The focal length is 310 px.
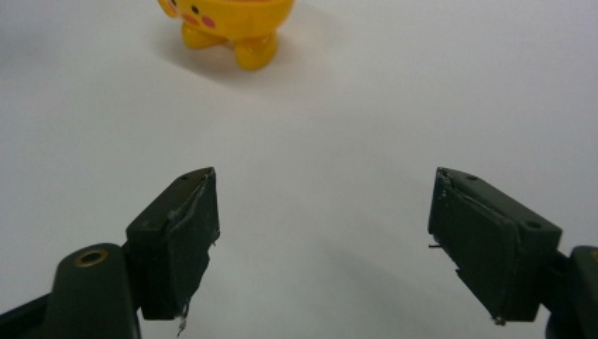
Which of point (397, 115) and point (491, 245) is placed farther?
point (397, 115)

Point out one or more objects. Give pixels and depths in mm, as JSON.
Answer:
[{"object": "bowl", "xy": [230, 24], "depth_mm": 201}]

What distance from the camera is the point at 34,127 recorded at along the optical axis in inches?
8.83

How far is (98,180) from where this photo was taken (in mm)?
193

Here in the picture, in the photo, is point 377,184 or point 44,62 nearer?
point 377,184

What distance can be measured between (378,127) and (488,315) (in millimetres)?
114

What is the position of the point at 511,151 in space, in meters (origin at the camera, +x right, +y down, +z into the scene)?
(0.124, -0.010, 0.177)

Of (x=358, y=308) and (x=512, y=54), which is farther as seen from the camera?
(x=512, y=54)

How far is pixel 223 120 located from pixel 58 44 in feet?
0.67

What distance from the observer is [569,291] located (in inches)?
2.42

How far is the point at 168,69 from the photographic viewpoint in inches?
9.74

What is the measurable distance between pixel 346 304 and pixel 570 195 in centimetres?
13.2

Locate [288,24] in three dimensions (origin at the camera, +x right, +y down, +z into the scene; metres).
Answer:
(-0.009, -0.126, 0.266)

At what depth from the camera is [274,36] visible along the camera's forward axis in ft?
0.77

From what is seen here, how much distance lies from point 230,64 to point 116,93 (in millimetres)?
91

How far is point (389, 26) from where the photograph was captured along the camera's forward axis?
253mm

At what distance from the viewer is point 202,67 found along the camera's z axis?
0.25 metres

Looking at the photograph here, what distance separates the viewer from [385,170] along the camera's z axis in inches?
7.02
